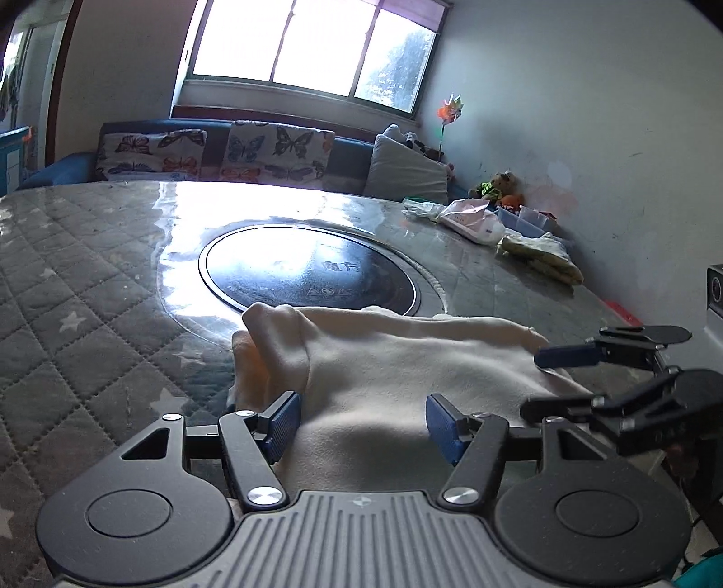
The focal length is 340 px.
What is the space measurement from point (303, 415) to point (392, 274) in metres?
0.267

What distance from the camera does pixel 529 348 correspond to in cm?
26.5

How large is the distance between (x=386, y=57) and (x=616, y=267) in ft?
8.212

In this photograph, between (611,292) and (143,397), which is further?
(611,292)

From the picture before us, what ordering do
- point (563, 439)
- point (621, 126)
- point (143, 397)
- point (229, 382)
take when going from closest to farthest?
point (563, 439) → point (143, 397) → point (229, 382) → point (621, 126)

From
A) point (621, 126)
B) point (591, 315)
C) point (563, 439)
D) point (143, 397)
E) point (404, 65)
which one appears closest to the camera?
point (563, 439)

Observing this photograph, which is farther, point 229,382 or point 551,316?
point 551,316

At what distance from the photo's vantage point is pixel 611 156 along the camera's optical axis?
4.253ft

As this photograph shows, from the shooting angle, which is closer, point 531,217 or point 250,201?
point 250,201

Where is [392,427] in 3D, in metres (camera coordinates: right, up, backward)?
(0.013, -0.051, -0.150)

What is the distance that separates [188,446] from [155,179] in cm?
170.2

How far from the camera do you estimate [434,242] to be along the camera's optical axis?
54.7cm

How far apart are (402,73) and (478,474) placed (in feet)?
10.805

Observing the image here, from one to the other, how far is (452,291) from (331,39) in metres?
2.827

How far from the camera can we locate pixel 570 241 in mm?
1553

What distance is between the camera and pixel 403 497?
60 mm

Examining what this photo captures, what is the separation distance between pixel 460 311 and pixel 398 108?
2993 mm

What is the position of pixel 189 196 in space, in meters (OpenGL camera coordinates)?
(-0.279, 0.194, -0.459)

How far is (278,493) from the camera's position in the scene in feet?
0.203

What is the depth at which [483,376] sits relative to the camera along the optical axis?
0.651 ft

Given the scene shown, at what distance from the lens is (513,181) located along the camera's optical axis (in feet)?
6.309

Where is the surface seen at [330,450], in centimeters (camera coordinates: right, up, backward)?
(-1.4, -5.7, -13.7)

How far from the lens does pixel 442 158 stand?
2479mm
